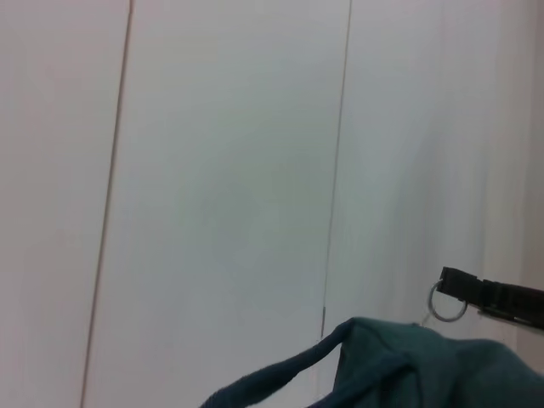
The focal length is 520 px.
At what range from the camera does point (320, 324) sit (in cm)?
74.8

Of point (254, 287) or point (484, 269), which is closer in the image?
point (254, 287)

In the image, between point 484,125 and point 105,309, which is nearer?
point 105,309

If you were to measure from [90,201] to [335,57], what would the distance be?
44.1 cm

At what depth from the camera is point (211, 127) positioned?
22.08 inches

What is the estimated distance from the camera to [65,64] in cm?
43.1

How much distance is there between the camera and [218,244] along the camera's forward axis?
0.579m

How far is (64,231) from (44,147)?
0.071m

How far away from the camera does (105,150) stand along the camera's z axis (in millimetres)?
463

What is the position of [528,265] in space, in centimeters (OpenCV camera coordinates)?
(79.9, 18.0, 159.5)

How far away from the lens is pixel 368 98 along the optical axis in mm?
825

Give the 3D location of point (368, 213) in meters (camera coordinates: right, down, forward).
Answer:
(0.167, 0.011, 0.845)

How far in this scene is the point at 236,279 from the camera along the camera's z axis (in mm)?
604

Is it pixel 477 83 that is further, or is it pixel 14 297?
pixel 477 83

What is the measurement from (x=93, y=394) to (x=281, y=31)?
1.514 feet

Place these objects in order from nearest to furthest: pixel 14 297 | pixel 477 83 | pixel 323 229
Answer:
1. pixel 14 297
2. pixel 323 229
3. pixel 477 83

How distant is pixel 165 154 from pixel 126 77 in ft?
0.266

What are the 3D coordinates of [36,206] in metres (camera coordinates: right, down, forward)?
(-0.184, 0.000, 0.419)

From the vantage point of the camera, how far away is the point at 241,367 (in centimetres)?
62.0

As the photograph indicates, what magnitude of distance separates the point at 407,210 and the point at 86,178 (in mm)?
656

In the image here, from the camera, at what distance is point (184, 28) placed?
0.528 m

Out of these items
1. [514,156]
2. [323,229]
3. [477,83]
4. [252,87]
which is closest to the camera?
[252,87]

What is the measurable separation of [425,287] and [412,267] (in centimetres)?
8.0
